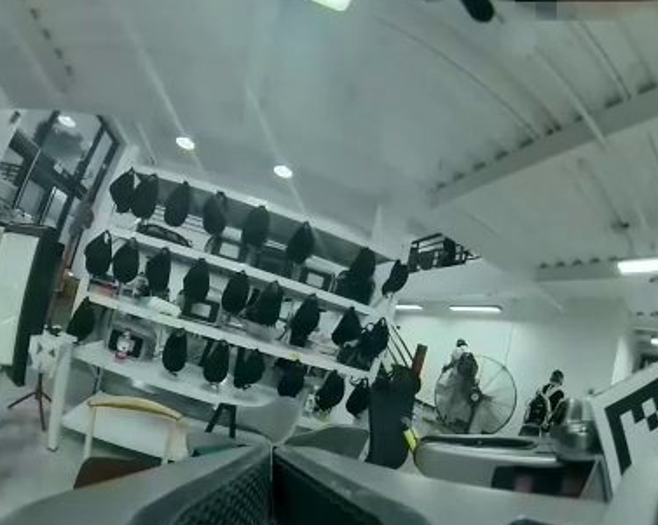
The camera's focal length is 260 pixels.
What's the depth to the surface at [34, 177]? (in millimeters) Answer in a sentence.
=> Looking through the camera, the surface at [34, 177] is about 3043 millimeters away.
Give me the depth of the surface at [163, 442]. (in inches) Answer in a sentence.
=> The camera is separated from the surface at [163, 442] by 47.1 inches.
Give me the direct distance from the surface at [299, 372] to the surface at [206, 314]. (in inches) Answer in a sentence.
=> The real-world distance between the surface at [299, 372] and the surface at [206, 314] is approximately 27.1 inches.
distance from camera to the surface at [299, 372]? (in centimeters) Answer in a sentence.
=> The distance between the lens and the surface at [299, 372] is 145.1 centimeters.
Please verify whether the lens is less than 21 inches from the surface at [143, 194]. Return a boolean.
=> False
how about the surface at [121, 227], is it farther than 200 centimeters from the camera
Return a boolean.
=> False
